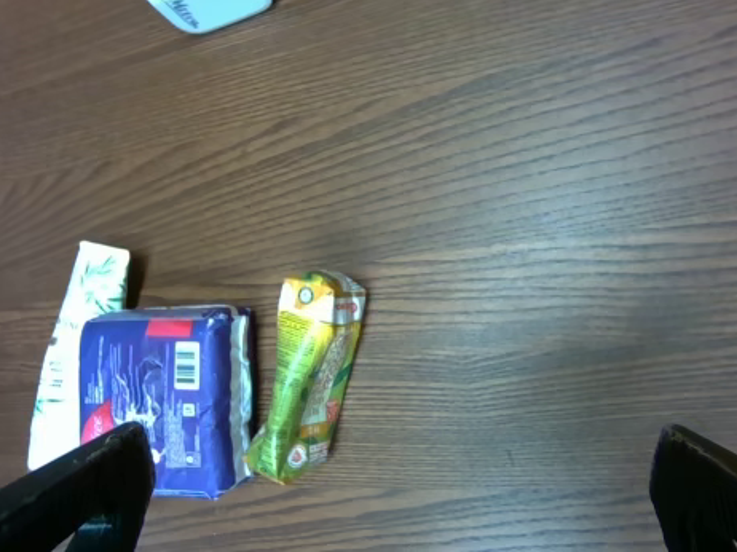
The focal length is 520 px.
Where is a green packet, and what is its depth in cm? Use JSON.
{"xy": [319, 295], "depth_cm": 33.2}
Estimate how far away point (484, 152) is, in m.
0.362
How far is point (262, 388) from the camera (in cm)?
40.5
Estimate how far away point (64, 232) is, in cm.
47.6
